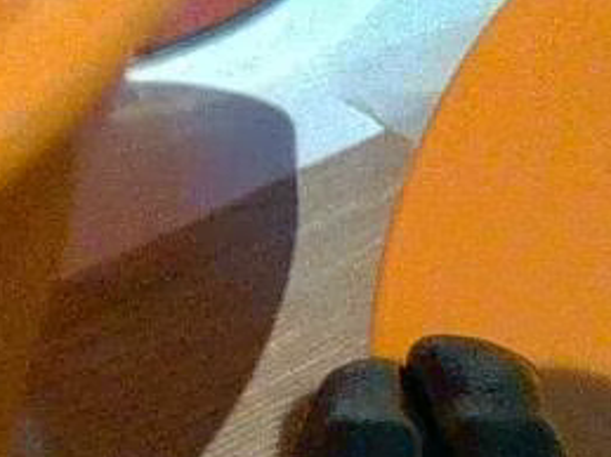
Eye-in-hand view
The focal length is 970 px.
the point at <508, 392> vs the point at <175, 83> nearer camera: the point at <508, 392>
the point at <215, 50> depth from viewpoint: 21.7 cm
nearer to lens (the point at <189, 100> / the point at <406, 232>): the point at <406, 232>
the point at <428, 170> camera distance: 13.5 cm
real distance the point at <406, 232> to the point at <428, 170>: 1.1 cm
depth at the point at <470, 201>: 13.0 cm
